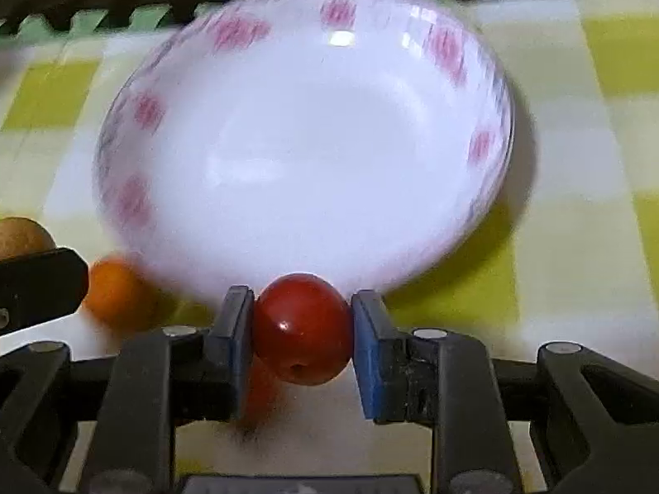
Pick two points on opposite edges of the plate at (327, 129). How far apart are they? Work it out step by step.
Real size ~ 18.1 cm
Edge pixels: (95, 151), (512, 130)
Size in pixels = sqrt((512 - 95)**2 + (151 - 130)**2) = 418 px
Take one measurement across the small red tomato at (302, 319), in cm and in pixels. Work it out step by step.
Real size ~ 2.6 cm
Edge pixels: (302, 274), (302, 384)
Size in pixels = 384 - 274 = 110 px
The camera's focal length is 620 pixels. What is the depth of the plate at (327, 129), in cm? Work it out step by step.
Depth = focal length * real size / size in pixels = 620 * 18.1 / 418 = 26.8 cm
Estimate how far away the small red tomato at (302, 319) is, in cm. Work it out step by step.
Depth = focal length * real size / size in pixels = 620 * 2.6 / 110 = 14.7 cm
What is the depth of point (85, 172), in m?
0.310
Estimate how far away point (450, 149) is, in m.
0.261
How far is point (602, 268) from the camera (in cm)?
22.5
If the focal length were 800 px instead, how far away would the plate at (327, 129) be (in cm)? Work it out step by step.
Depth = focal length * real size / size in pixels = 800 * 18.1 / 418 = 34.6 cm
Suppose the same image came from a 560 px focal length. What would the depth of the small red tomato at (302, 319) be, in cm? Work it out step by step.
Depth = focal length * real size / size in pixels = 560 * 2.6 / 110 = 13.2 cm
